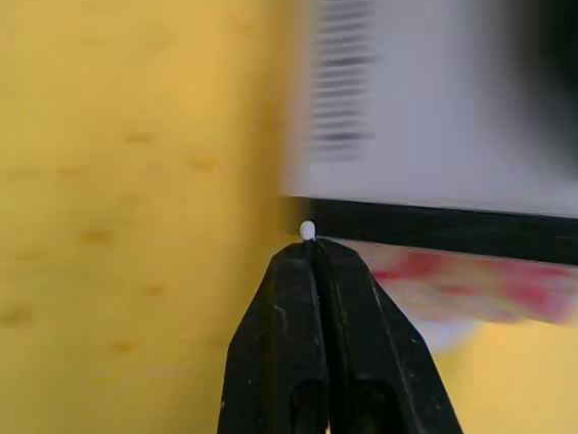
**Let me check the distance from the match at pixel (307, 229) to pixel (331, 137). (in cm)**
That's roughly 2.5 centimetres.

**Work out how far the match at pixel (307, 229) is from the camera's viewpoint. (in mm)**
The match at pixel (307, 229) sits about 102 millimetres away.

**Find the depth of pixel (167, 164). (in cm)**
15.3 centimetres or so.

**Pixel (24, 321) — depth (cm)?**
Roughly 12.5 centimetres from the viewpoint.

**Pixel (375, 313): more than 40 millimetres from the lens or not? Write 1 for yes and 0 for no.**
1

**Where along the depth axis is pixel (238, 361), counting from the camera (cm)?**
Estimated at 6.4 centimetres.

